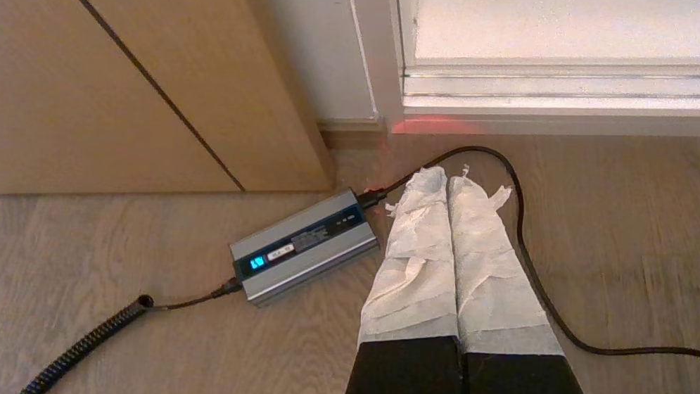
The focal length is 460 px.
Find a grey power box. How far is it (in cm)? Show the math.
Location: (323, 235)
Edges: (239, 278), (364, 216)
Apparent size = sqrt((364 - 239)**2 + (278 - 216)**2) = 140 px
Real size ~ 20.8 cm
Distance from the camera = focal length * real size / apparent size = 460 * 20.8 / 140 = 68.3 cm
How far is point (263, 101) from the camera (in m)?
0.559
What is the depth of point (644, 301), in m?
0.679
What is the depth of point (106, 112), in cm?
58.8
